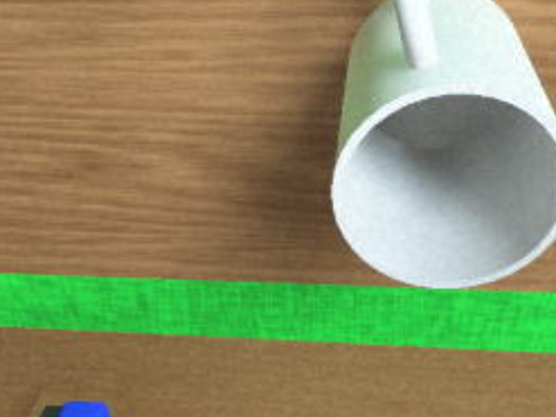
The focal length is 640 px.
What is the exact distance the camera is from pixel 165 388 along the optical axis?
1.709 metres

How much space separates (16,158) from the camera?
1.149 feet

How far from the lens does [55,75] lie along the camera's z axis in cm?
32.0

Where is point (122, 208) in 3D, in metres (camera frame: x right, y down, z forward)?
(-0.083, 0.001, 0.359)

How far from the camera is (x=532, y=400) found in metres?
1.559

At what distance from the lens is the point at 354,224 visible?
0.740 ft

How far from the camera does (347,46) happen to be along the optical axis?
11.41 inches

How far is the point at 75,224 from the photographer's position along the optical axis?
0.370 m

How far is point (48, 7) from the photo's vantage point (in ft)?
0.990

